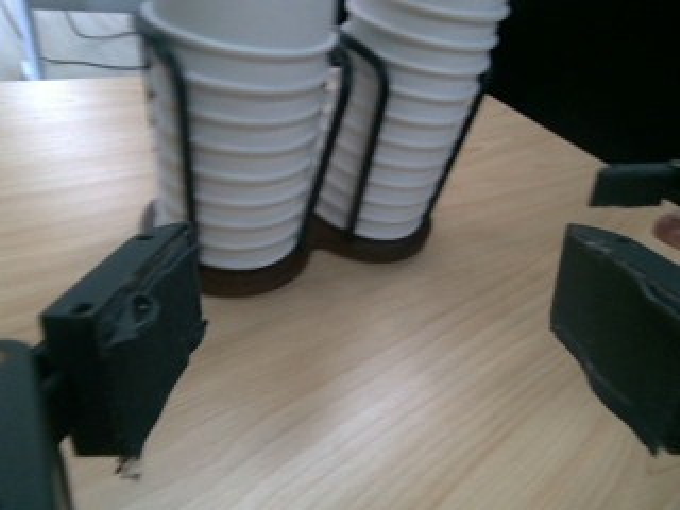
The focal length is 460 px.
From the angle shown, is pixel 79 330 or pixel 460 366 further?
pixel 460 366

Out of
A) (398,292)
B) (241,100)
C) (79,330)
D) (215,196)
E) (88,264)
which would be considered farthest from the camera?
(398,292)

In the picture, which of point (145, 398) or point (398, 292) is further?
point (398, 292)

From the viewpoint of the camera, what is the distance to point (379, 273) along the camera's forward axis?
30.7cm

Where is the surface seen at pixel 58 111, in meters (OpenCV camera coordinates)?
(-0.224, -0.114, 0.369)

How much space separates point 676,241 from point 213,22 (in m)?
0.265

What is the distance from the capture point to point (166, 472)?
0.613 feet

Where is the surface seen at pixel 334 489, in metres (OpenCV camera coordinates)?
(-0.002, 0.101, 0.197)

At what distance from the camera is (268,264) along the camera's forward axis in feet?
0.876

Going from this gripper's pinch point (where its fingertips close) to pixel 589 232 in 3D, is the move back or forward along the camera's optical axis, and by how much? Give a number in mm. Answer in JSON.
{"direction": "back", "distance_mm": 18}

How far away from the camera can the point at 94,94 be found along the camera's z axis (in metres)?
0.402

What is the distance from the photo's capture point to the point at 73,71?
1.744 metres

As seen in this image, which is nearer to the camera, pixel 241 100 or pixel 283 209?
pixel 241 100

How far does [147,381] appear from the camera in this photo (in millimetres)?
81

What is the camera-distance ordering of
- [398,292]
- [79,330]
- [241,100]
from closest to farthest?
[79,330]
[241,100]
[398,292]

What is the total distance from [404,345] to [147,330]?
20.3 centimetres

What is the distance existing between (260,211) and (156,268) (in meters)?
0.158

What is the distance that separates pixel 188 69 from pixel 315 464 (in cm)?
17.7

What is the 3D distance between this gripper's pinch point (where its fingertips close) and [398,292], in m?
0.189

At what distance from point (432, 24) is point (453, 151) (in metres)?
0.095

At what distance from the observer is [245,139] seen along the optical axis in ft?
0.690

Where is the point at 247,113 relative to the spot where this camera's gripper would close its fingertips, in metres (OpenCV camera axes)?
(-0.052, -0.064, 0.091)

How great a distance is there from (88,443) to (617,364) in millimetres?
91

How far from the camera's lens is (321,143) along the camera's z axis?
0.244 meters

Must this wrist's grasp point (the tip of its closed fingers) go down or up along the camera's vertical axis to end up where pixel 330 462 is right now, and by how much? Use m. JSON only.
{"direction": "down", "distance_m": 0.090}

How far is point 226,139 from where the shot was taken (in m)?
0.209

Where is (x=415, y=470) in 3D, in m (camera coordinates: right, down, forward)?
(0.035, 0.099, 0.211)
